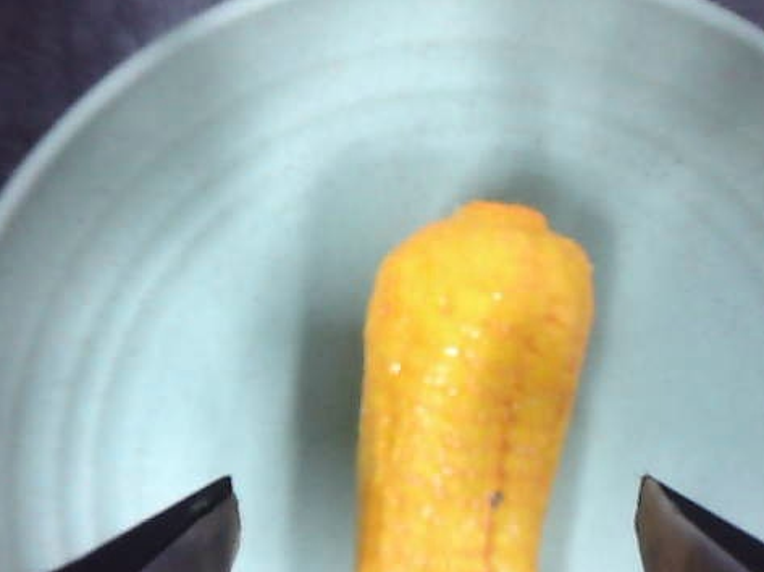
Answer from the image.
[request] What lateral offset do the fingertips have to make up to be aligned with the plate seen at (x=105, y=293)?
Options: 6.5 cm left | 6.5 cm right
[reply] 6.5 cm left
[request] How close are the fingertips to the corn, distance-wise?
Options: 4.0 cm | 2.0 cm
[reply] 2.0 cm
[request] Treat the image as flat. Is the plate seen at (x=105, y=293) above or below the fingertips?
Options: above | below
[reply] above
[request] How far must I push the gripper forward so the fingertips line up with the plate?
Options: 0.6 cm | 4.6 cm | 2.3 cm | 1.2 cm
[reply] 2.3 cm
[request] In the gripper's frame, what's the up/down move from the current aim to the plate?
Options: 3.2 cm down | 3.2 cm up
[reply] 3.2 cm up
